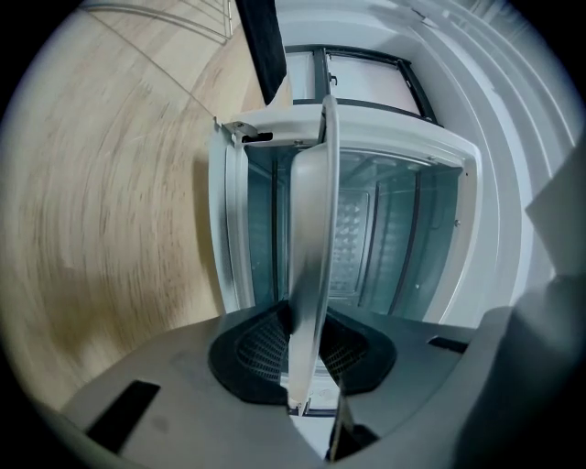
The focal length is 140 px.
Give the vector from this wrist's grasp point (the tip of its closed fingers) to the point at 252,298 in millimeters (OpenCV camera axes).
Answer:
(-52, 13, 21)

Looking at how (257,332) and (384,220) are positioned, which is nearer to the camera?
(257,332)

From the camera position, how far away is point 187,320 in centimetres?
8.1

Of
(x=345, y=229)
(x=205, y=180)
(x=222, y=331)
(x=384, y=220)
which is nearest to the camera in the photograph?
(x=222, y=331)

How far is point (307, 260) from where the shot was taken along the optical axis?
0.232 feet

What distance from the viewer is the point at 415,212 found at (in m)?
0.146

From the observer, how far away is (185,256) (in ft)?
0.284

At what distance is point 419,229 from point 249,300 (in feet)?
0.711

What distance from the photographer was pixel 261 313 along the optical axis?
0.245 ft

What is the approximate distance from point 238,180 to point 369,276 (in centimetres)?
33.5

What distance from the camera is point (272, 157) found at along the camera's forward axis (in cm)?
12.7

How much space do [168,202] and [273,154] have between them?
0.321ft

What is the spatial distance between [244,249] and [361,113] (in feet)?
0.474

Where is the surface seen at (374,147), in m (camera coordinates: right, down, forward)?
(0.065, -0.070, 0.094)

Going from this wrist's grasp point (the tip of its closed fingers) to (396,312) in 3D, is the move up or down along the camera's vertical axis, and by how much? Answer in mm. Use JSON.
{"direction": "down", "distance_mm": 69}

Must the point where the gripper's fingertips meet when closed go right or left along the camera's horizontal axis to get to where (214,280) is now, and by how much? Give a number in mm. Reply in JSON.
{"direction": "left", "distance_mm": 85}

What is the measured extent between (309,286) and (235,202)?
82 mm

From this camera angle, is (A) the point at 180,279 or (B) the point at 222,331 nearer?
(B) the point at 222,331

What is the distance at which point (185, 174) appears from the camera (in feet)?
0.266

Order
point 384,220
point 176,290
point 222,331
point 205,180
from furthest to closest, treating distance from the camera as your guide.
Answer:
point 384,220 > point 205,180 > point 176,290 > point 222,331

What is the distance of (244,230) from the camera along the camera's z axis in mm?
116

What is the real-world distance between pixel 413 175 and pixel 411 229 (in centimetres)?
7.0

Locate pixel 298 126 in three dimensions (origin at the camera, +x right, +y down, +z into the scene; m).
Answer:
(0.002, -0.080, 0.088)

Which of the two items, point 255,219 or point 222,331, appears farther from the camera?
point 255,219

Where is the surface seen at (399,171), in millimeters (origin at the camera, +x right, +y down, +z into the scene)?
(125, -74, 134)

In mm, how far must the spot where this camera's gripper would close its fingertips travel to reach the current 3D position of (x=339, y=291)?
308

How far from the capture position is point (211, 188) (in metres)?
0.082
